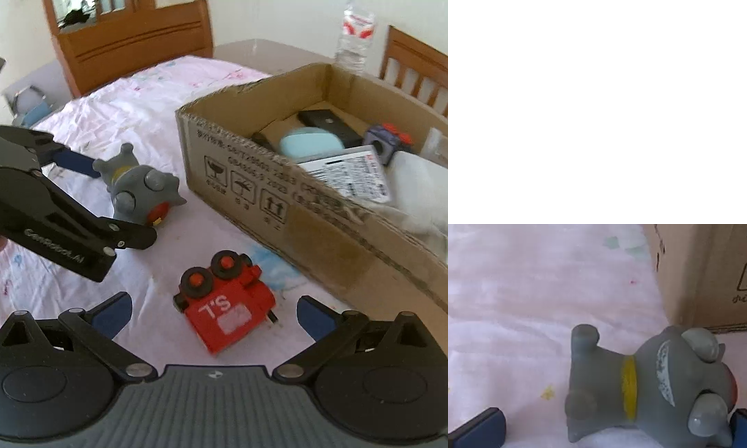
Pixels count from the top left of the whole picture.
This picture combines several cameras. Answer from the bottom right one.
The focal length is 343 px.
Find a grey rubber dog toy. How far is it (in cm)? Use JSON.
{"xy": [649, 390], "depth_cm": 12.2}
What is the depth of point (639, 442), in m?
0.143
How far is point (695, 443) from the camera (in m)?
0.122
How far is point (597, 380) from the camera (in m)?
0.123
